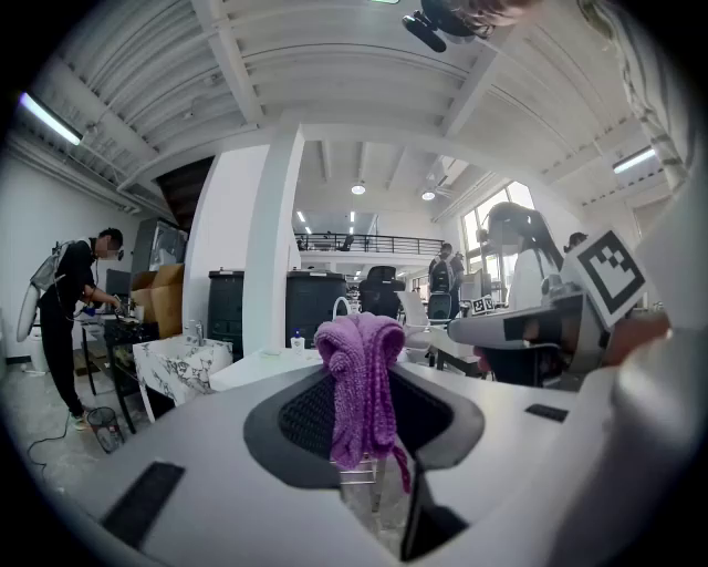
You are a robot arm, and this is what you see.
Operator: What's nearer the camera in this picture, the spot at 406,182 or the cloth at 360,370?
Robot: The cloth at 360,370
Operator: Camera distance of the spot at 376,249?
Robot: 698.7 centimetres
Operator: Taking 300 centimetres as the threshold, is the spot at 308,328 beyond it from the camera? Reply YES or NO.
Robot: NO
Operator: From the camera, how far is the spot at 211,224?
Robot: 138.3 centimetres
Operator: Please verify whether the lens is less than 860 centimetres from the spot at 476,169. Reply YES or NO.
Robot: YES
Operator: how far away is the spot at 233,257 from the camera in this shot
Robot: 173.2 centimetres
